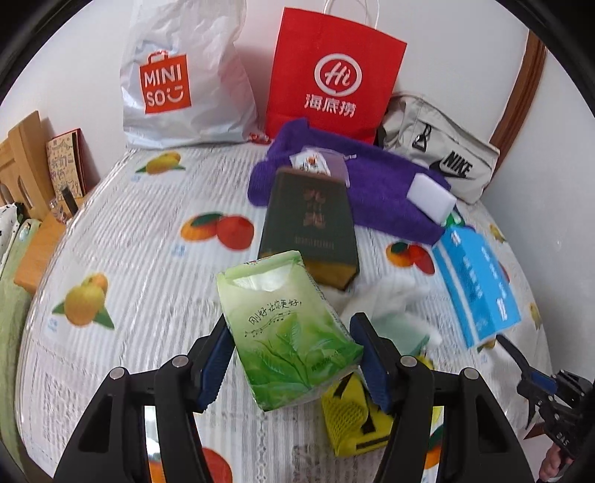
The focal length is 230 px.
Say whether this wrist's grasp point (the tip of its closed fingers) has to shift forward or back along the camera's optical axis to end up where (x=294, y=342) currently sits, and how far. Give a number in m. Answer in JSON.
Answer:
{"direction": "back", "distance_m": 0.034}

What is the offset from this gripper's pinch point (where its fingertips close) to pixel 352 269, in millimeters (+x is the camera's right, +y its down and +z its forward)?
(46, -26, 45)

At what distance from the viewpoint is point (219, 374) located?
8.5 cm

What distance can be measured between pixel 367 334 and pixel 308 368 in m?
0.030

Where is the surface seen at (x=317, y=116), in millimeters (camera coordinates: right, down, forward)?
(45, -270, 374)

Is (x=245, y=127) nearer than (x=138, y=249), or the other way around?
(x=138, y=249)

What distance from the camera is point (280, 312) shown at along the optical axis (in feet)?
0.346

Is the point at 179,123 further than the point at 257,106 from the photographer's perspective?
No

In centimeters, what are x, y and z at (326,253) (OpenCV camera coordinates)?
(2.5, -0.4, 17.1)

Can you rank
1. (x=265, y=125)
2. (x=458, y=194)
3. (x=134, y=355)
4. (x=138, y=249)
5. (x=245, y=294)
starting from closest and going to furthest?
1. (x=245, y=294)
2. (x=134, y=355)
3. (x=138, y=249)
4. (x=265, y=125)
5. (x=458, y=194)

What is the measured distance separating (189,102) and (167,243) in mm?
218

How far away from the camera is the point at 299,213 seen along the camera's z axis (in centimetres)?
19.1

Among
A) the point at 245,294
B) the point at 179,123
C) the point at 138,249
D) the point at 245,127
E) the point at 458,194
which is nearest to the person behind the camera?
the point at 245,294

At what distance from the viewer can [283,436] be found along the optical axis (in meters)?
0.136

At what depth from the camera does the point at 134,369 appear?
139 millimetres

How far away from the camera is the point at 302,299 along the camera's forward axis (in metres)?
0.113

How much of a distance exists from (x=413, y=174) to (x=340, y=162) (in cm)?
17.5

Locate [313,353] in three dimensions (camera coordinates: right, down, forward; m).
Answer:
(0.009, 0.042, 0.095)

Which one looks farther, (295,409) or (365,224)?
(365,224)

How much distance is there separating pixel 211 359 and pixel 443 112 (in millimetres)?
553

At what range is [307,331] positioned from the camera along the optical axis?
0.334 feet

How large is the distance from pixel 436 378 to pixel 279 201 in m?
0.177

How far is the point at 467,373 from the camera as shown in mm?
60

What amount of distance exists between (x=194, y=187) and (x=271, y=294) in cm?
23.8

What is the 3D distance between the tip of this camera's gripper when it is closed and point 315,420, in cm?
9.7

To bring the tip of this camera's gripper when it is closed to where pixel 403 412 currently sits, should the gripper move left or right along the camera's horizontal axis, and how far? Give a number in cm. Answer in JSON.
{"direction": "right", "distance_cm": 3.3}

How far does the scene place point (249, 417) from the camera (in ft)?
0.464
